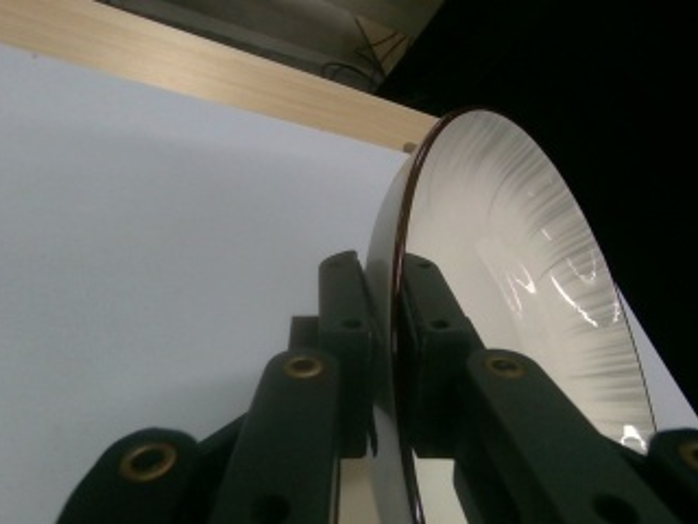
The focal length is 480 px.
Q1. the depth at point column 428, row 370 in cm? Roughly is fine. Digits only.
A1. 8

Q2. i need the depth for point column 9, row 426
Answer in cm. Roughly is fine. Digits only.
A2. 17

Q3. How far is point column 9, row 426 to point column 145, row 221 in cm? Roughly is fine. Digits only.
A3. 11

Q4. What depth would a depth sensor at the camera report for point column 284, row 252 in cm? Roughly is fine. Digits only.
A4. 29

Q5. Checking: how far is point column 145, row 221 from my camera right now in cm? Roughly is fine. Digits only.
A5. 25

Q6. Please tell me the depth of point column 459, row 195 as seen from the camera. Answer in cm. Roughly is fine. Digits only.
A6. 18

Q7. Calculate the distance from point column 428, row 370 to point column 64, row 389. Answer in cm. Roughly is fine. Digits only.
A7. 17

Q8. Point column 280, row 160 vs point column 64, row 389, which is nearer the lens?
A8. point column 64, row 389

